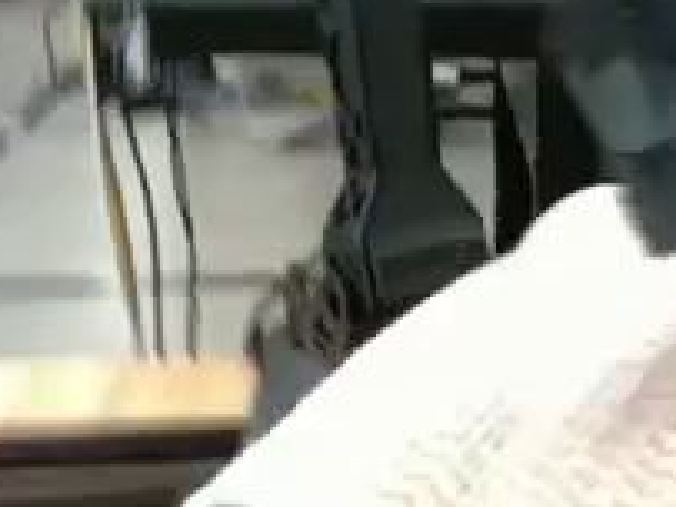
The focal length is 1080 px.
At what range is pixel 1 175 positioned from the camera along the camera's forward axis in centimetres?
339.1

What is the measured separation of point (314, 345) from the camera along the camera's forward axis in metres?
0.556

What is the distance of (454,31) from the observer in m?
0.785

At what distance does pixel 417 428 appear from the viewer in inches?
3.40

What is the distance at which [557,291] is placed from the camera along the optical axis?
4.11 inches

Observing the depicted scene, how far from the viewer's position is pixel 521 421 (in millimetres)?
86

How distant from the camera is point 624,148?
0.143m

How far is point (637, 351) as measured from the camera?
0.093 m

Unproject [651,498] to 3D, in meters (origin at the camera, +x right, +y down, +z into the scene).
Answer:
(0.025, 0.020, 0.085)

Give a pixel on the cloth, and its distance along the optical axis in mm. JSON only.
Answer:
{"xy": [607, 475], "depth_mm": 85}

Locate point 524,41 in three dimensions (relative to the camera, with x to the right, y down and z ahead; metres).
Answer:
(0.140, -0.157, 0.786)
